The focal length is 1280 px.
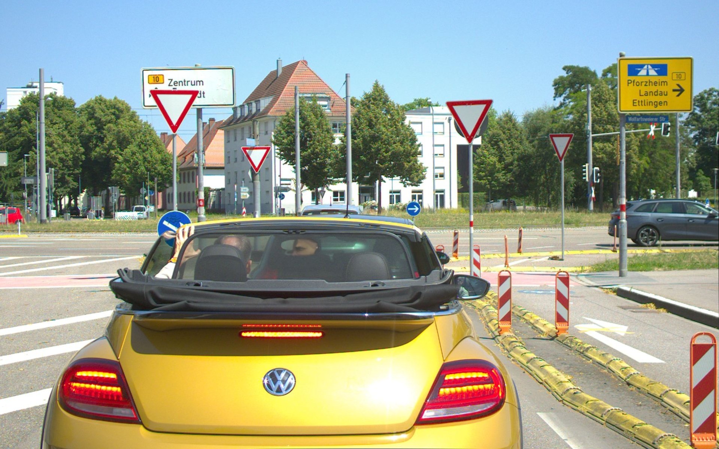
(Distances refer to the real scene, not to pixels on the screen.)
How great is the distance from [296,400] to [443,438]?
518 mm

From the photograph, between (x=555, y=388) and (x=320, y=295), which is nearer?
(x=320, y=295)

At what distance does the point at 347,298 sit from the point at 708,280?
20.4 meters

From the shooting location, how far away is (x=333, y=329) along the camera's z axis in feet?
14.4

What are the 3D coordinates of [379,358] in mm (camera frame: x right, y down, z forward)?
(78, 486, 4535)

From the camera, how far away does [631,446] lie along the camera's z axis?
8.13m

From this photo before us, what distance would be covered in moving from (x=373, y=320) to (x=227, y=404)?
0.65 meters

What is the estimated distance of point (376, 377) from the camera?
4.47m

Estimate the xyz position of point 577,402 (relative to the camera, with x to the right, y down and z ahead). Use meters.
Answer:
(1.67, 1.37, 9.73)

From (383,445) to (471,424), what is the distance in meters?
0.48

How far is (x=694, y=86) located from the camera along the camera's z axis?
25591 mm

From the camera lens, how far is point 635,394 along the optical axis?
34.1ft

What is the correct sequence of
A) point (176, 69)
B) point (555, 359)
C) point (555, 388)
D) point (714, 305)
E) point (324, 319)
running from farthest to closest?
point (176, 69) → point (714, 305) → point (555, 359) → point (555, 388) → point (324, 319)

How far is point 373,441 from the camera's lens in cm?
434

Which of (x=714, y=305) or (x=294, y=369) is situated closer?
(x=294, y=369)

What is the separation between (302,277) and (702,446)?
3532 mm

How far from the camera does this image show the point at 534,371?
11.7 metres

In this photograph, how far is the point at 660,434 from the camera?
8017 mm

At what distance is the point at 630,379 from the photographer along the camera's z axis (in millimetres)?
11118

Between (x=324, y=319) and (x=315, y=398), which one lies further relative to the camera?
(x=324, y=319)

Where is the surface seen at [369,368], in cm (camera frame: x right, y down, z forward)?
(4, 52, 449)

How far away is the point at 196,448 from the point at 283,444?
0.98 feet

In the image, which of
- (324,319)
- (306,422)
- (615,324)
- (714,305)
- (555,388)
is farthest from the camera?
(714,305)
